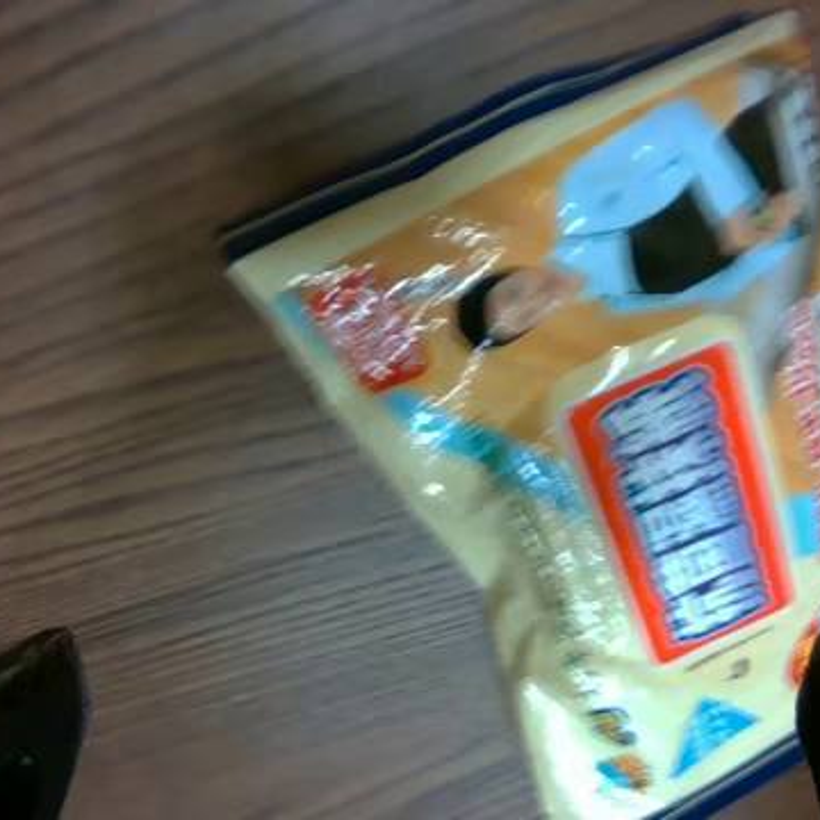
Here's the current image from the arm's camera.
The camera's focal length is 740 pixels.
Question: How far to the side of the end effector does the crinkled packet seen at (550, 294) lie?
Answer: 2.3 cm to the right

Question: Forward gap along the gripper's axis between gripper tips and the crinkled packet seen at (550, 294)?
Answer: about 8.0 cm

